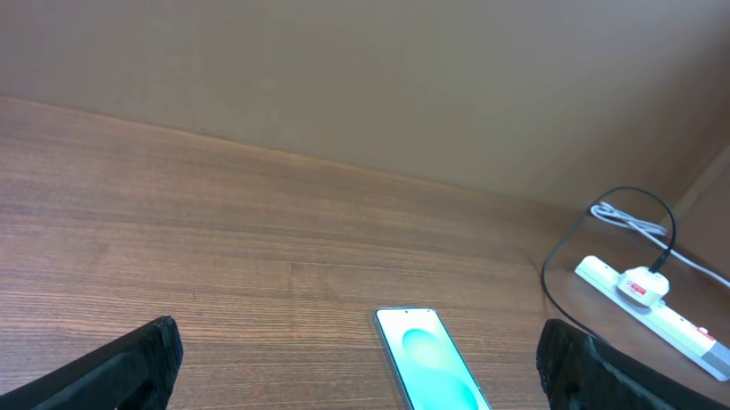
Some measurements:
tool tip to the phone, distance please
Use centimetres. Roughly 24.5 centimetres.
